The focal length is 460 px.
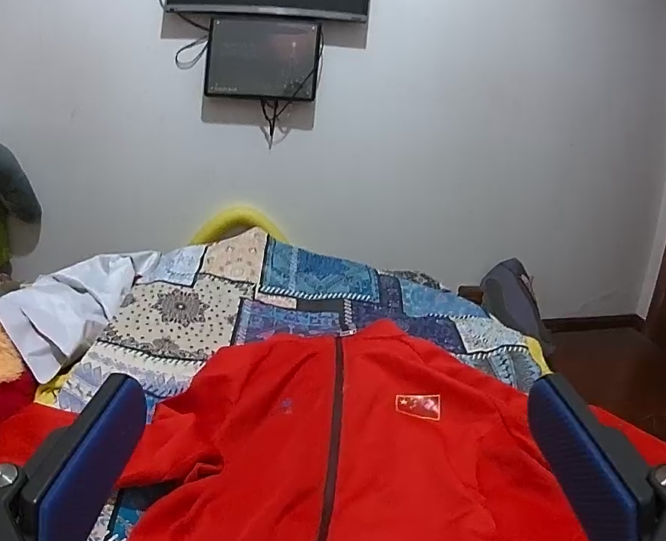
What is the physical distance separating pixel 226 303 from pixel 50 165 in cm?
125.0

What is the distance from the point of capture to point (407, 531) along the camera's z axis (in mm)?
381

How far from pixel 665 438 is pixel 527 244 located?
41.97 inches

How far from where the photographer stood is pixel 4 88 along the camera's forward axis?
1.425 meters

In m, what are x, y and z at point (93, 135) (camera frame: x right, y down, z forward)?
(-0.937, -0.516, 1.567)

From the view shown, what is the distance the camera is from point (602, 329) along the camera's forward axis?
7.213 ft

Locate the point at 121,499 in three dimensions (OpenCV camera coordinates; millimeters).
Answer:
(-236, 259, 430)

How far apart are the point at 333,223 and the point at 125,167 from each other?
859 mm

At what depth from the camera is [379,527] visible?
390mm

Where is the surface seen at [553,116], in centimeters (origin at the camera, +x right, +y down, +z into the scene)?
(97.4, -66.9, 178.1)

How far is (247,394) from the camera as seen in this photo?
0.599 metres

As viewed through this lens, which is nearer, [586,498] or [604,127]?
[586,498]

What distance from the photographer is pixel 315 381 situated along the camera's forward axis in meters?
0.619

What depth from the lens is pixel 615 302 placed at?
217.2 cm

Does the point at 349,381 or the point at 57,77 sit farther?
the point at 57,77

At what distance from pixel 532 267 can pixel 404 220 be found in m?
0.692

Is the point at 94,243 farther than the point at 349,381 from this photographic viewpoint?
Yes

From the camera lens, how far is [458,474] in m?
0.466

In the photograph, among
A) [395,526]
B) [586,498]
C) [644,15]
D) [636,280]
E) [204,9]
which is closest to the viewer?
[586,498]

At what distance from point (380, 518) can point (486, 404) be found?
0.765ft

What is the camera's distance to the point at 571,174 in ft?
6.175

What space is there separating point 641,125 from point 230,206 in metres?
2.011

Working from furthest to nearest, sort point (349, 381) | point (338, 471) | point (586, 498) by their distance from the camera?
point (349, 381) > point (338, 471) > point (586, 498)
